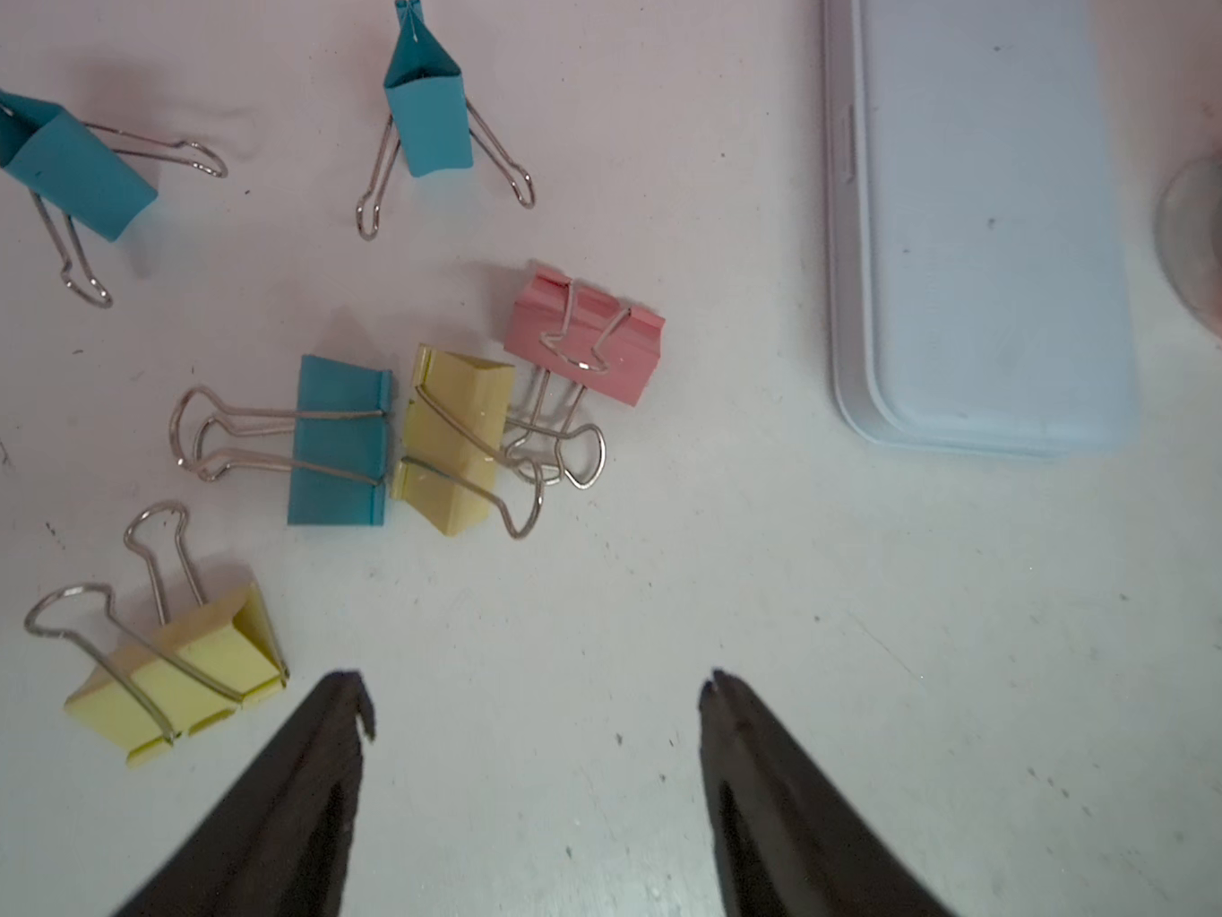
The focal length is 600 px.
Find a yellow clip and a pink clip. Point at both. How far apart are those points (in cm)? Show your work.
Yellow clip: at (461, 388), depth ~ 18.6 cm
Pink clip: at (587, 336), depth ~ 19.9 cm
Offset across the image ~ 4.3 cm
Depth offset = 19.9 - 18.6 = 1.3 cm
Straight-line distance = sqrt(offset across the image**2 + depth offset**2) = sqrt(4.3**2 + 1.3**2) = 4.5 cm
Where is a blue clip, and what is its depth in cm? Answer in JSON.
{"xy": [431, 108], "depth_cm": 20.2}
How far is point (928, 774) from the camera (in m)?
0.194
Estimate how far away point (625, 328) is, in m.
0.203
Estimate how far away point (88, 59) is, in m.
0.245
